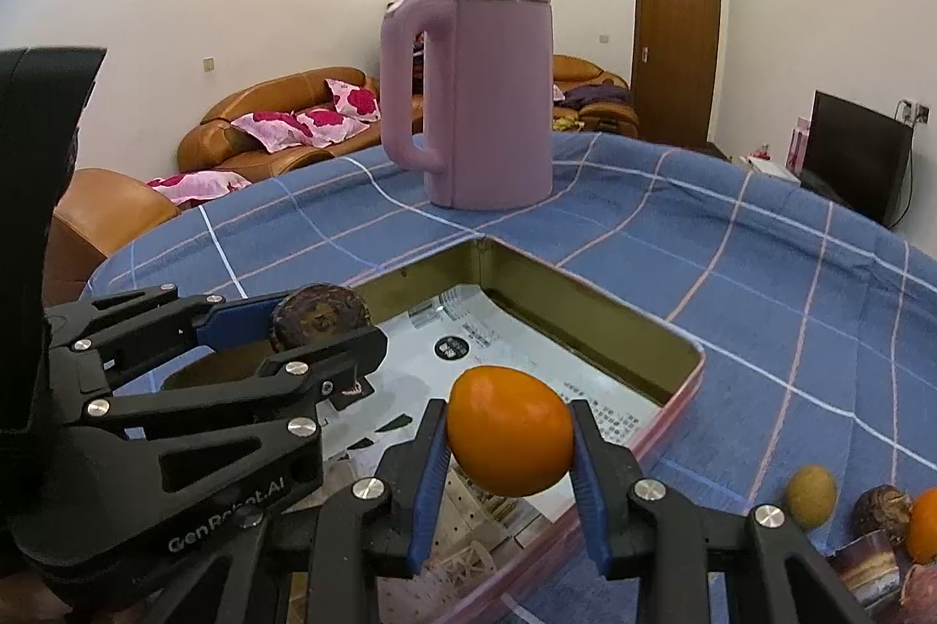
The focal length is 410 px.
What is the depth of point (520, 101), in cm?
34.0
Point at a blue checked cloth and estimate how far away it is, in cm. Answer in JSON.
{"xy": [849, 353], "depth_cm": 21.4}
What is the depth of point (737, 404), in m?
0.189
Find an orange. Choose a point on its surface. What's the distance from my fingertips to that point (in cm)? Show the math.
Where the fingertips would meet: at (508, 417), depth ≈ 12.9 cm
Orange: at (508, 425), depth ≈ 9.8 cm
Forward = object depth - fingertip depth = 9.8 - 12.9 = -3.1 cm
Right of the fingertips ≈ 0.0 cm
Down from the fingertips ≈ -0.7 cm
Distance = √(forward² + right² + down²) = √((-3.1)² + 0.0² + (-0.7)²) = 3.2 cm
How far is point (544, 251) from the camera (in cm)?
31.4
